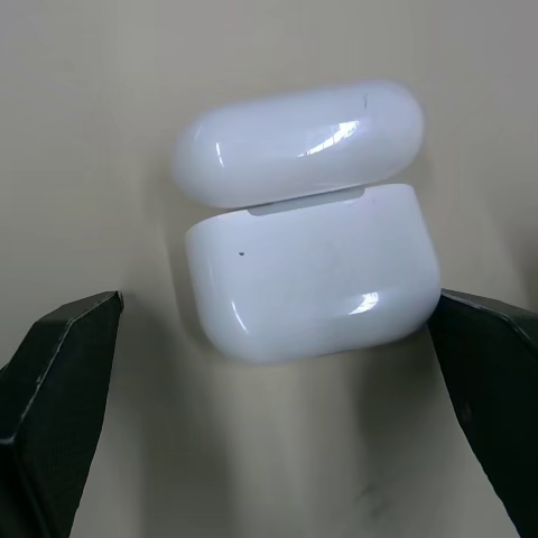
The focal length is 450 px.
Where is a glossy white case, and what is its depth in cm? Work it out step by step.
Position in the image: (326, 274)
Endpoints: (197, 298), (434, 253)
Size in the image = √((434 - 197)² + (298 - 253)²) = 241 px
Actual size ≈ 4.7 cm
Distance = focal length · actual size / size in the image = 450 · 4.7 / 241 = 8.8 cm
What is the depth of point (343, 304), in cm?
8.1
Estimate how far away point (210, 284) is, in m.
0.083
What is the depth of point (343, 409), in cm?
9.4
